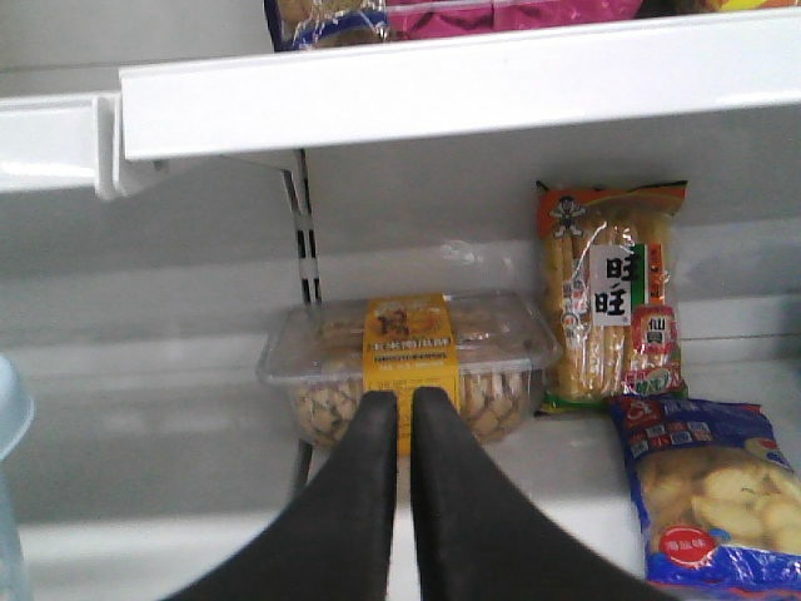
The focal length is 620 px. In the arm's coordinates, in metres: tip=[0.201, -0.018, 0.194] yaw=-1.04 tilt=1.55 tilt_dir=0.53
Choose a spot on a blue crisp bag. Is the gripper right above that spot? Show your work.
Blue crisp bag: at (707, 490)
Going straight down, the gripper lands at: (401, 435)
Error right in the picture ~ 0.182 m
Error up in the picture ~ 0.211 m (measured parallel to the ground, though from here the point appears below the landing spot)
Picture right, in the arm's axes = (cos(yaw), sin(yaw)) = (cos(-1.04), sin(-1.04)) = (0.506, -0.862)
Picture up, in the arm's axes = (-sin(yaw), cos(yaw)) = (0.862, 0.506)
Move = error right * picture right + error up * picture up = 0.182 * (0.506, -0.862) + 0.211 * (0.862, 0.506) = (0.274, -0.050) m
New position = tip + move = (0.201, -0.018) + (0.274, -0.050) = (0.475, -0.068) m
Length of the move = sqrt(0.274**2 + (-0.050)**2) = 0.279 m
Lined up (within 0.02 m)? 0.279 >= 0.02, so no
